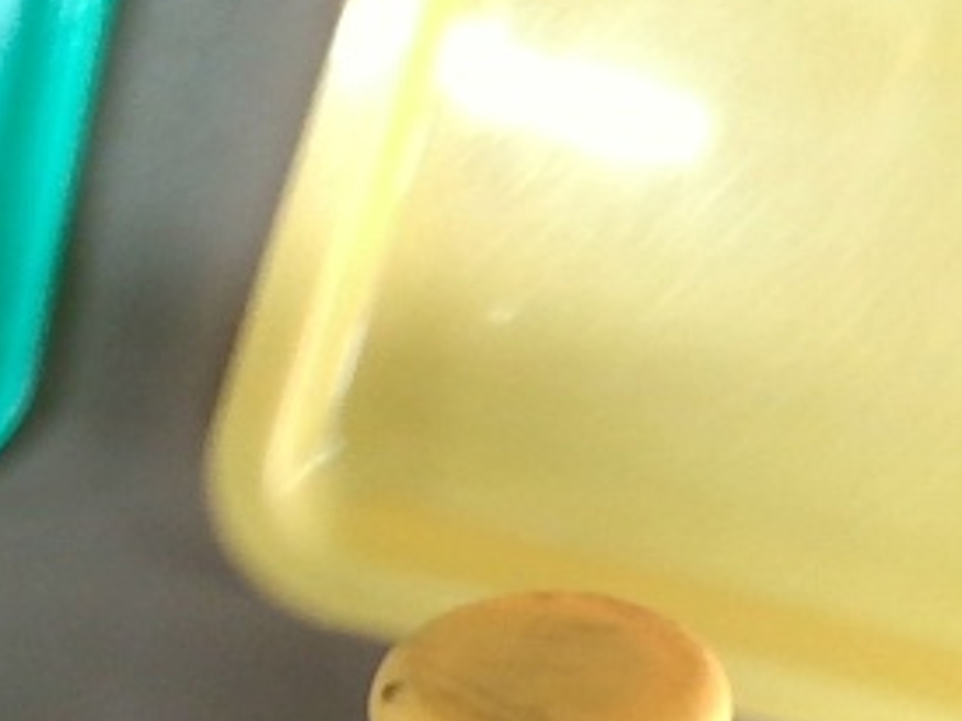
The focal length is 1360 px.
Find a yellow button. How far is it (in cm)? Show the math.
Position in the image: (547, 708)
Edge pixels: (372, 715), (729, 715)
Size in the image = 729 − 372 = 357 px
Actual size ≈ 3.7 cm
Distance = focal length × actual size / size in the image = 1360 × 3.7 / 357 = 14.1 cm
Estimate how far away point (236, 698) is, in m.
0.324
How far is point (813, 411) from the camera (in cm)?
34.6
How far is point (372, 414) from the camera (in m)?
0.321
